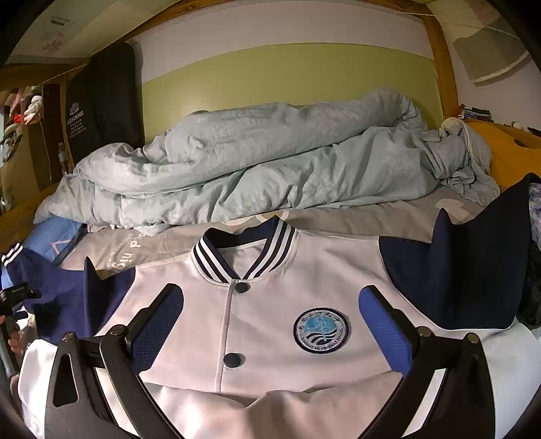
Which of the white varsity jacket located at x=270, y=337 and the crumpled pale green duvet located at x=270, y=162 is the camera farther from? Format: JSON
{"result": "crumpled pale green duvet"}
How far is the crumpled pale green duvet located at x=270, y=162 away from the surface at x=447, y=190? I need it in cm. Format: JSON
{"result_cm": 53.4}
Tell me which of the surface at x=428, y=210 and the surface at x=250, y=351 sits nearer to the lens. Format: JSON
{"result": "surface at x=250, y=351"}
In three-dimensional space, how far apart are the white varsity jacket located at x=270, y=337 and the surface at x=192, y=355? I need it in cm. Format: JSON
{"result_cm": 8.9}
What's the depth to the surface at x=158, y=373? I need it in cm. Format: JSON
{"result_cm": 15.8}
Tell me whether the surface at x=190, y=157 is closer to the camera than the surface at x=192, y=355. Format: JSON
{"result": false}
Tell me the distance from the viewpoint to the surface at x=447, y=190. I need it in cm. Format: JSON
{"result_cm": 44.9}
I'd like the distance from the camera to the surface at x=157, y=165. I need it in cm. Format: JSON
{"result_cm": 45.4}
